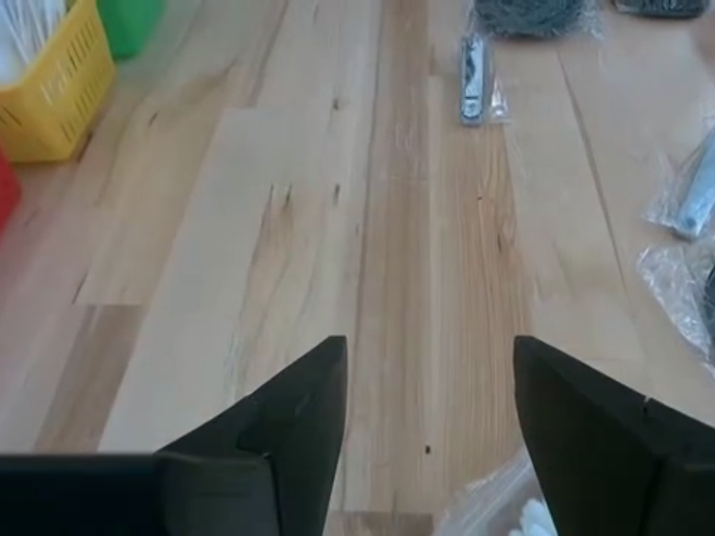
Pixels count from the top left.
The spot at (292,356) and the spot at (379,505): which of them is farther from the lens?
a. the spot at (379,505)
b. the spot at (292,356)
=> b. the spot at (292,356)
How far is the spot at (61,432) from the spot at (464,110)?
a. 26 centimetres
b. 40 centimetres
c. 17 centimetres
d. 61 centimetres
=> a. 26 centimetres
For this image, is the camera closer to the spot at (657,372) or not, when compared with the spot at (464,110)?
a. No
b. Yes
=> b. Yes
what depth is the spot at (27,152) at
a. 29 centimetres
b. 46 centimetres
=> a. 29 centimetres
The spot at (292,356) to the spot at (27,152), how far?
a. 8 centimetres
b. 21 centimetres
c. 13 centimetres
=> b. 21 centimetres
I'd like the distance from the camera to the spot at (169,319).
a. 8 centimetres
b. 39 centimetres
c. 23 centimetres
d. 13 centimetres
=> c. 23 centimetres
